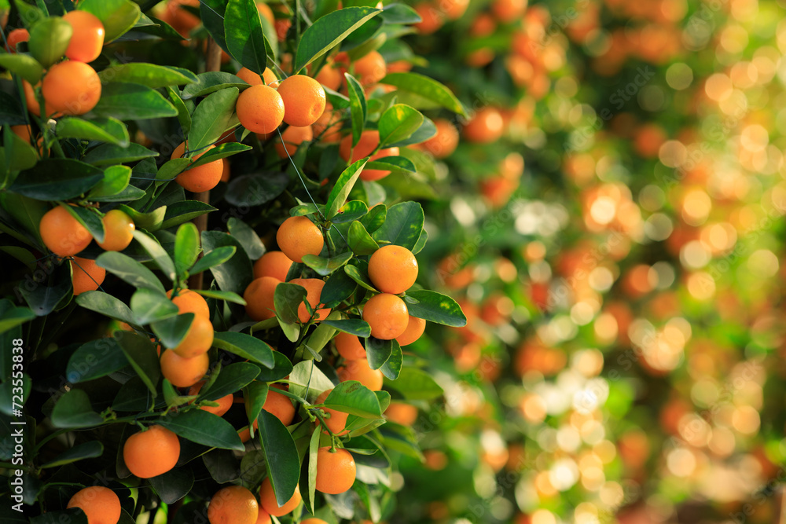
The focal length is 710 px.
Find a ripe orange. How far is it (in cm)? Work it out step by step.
Location: (71, 88)
Edges: (41, 83), (100, 91)
Span in pixels = sqrt((100 - 41)^2 + (91 - 83)^2) = 60 px
True span ≈ 3.6 cm
Distance = focal length * true span / span in pixels = 710 * 3.6 / 60 = 42.6 cm
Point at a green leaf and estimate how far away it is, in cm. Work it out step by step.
Location: (147, 75)
Edges: (98, 73), (196, 77)
Span in pixels = sqrt((196 - 98)^2 + (77 - 73)^2) = 98 px
True span ≈ 6.4 cm
Distance = focal length * true span / span in pixels = 710 * 6.4 / 98 = 46.4 cm
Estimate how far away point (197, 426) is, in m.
0.460
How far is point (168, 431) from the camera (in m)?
0.468
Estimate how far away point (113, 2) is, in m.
0.446
